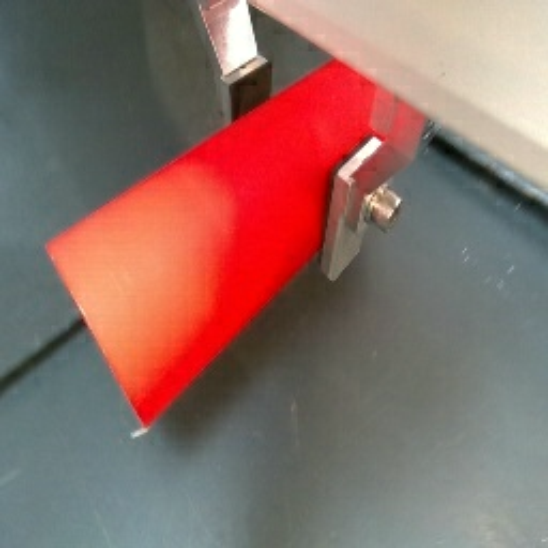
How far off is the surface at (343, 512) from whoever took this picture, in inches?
Around 5.0 in.

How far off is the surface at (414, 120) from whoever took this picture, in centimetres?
Estimated at 9.8 cm.

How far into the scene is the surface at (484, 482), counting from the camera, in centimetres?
Around 13.2 cm.

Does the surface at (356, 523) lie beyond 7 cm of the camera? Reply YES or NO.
YES

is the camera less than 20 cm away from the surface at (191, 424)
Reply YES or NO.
YES

